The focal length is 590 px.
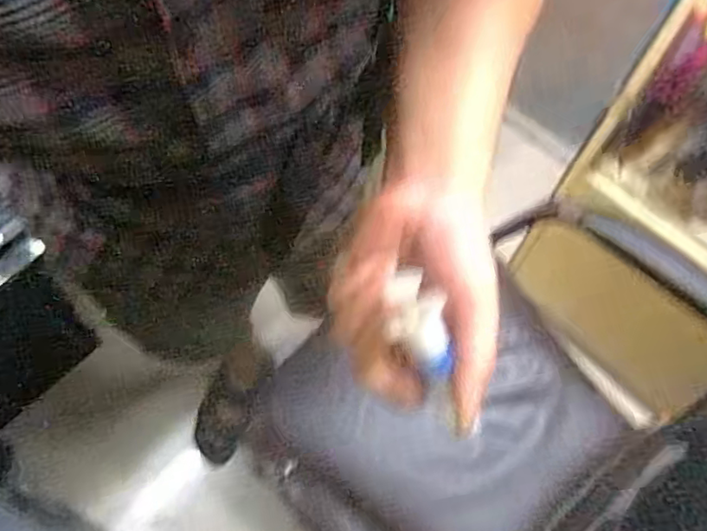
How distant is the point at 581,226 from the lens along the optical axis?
877 mm

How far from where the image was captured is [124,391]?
4.091 feet

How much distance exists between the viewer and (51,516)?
104.0 centimetres

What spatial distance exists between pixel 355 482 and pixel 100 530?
2.025 feet

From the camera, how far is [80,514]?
3.566ft

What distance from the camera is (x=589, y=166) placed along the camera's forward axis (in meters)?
1.073

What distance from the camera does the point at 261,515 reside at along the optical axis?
4.092 feet

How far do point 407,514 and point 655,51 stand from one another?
0.742 m

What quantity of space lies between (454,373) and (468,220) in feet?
0.288

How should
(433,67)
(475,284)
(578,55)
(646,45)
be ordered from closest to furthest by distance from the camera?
1. (475,284)
2. (433,67)
3. (646,45)
4. (578,55)

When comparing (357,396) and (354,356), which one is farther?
(357,396)

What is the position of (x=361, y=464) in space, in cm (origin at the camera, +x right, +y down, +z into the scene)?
(0.6, 28.1, 83.5)

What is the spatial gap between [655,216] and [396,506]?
65.2 cm

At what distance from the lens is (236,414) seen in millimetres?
1264

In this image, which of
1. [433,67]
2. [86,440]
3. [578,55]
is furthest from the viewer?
[86,440]

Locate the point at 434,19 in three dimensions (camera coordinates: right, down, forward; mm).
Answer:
(48, -153, 376)

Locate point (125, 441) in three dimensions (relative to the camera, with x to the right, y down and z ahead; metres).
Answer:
(-0.490, 0.374, 1.202)

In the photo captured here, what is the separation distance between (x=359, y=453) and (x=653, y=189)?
2.170 ft

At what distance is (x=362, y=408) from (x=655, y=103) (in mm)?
688

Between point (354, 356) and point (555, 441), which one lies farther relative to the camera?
point (555, 441)

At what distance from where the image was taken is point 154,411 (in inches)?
49.44

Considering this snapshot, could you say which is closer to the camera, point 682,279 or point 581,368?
point 682,279

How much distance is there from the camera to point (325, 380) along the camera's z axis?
0.885 metres
